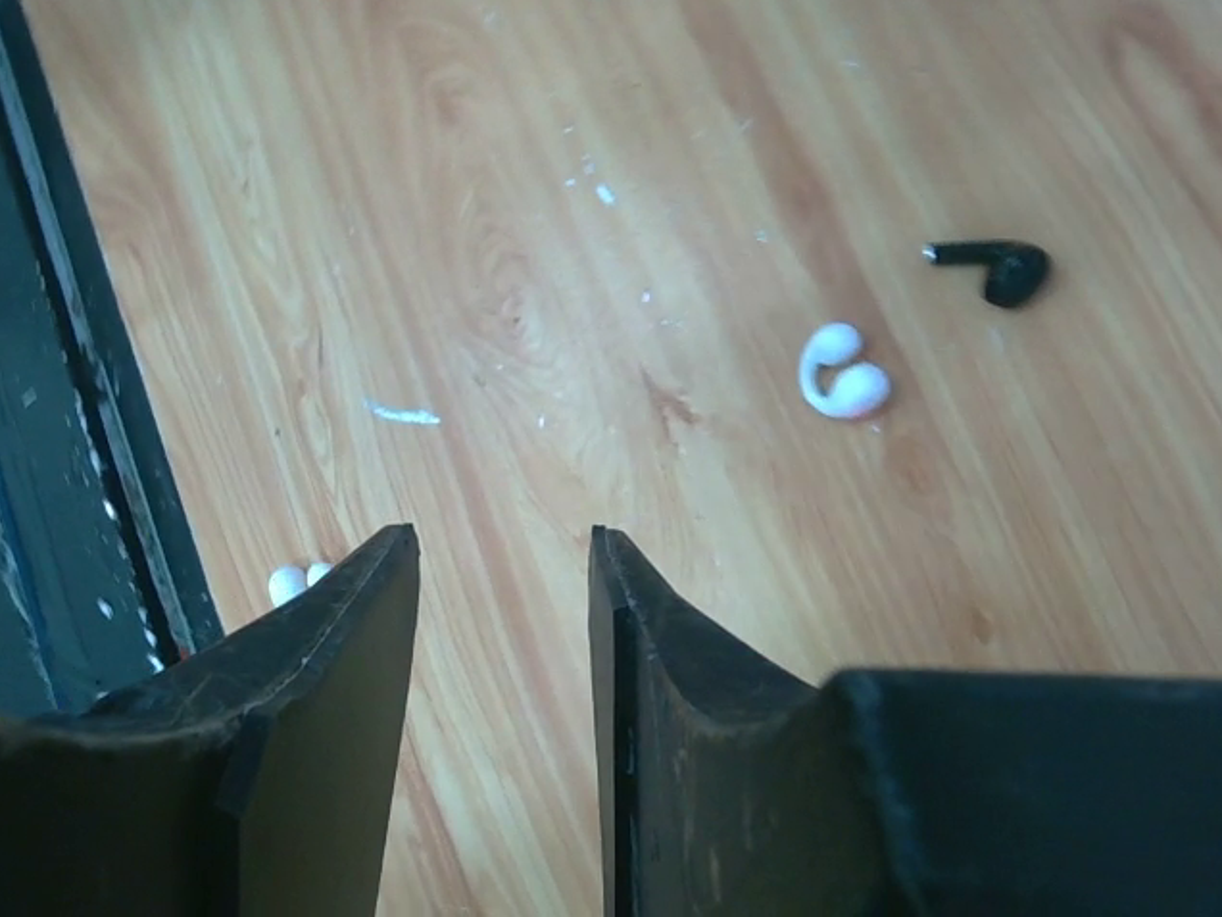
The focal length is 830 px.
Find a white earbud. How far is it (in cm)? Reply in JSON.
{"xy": [859, 389], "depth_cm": 23.8}
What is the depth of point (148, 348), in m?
0.353
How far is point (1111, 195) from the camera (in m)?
0.224
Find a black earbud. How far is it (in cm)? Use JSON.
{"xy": [1011, 258], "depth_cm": 22.5}
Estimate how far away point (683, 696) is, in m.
0.072
